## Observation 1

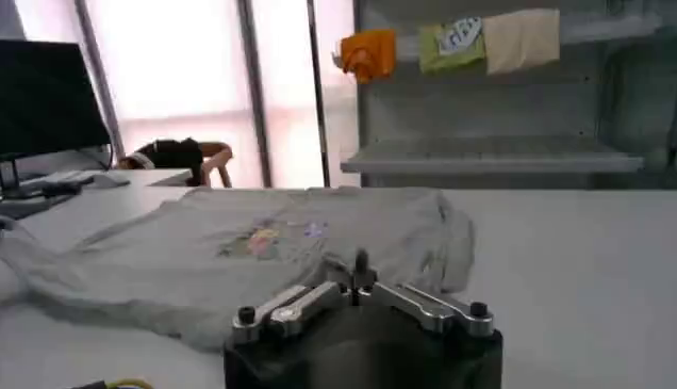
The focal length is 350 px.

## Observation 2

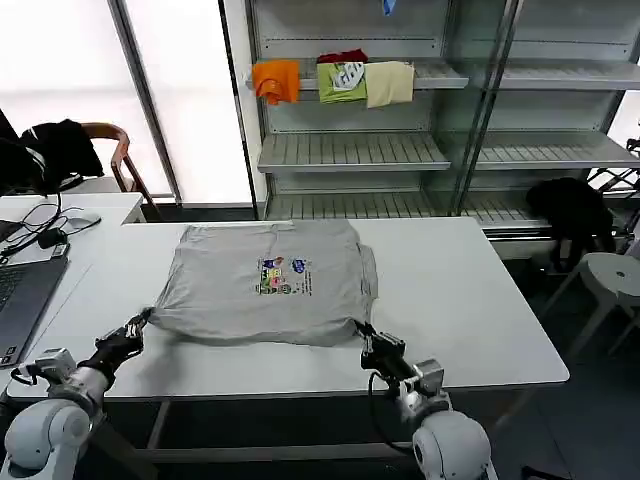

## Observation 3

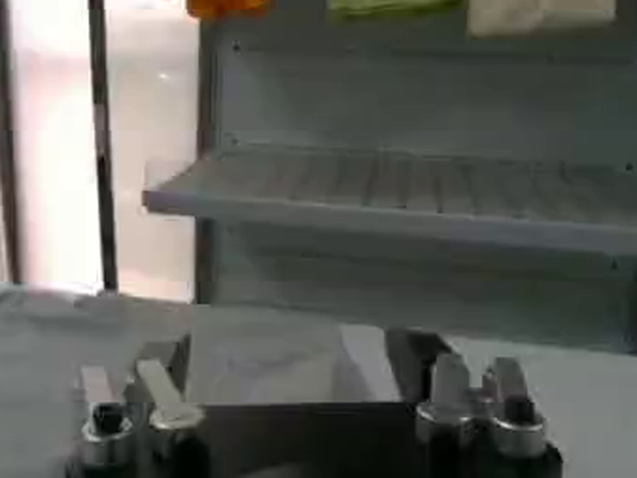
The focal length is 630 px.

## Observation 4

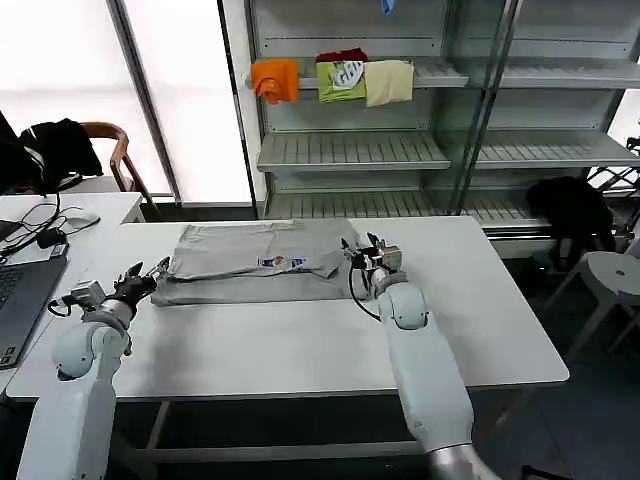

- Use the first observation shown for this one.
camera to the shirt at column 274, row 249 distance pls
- Approximately 0.466 metres.
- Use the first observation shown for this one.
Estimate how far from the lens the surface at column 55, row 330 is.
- Close to 0.337 metres.
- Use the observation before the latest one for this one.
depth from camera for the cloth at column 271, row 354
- I'd say 0.404 metres.
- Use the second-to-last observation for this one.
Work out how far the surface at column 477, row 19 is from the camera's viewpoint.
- It's 0.843 metres away.
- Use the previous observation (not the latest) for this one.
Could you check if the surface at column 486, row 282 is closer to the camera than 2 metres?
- Yes
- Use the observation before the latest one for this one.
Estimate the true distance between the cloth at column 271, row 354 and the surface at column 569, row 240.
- I get 0.646 metres.
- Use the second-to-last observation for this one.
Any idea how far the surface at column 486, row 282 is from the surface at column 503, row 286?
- Roughly 0.034 metres in a straight line.
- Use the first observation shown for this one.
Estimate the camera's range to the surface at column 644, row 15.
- 0.915 metres from the camera.
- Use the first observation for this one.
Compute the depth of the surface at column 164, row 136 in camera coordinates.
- 2.346 metres, roughly.
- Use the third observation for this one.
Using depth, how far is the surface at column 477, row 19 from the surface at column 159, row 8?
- Estimated: 0.920 metres.
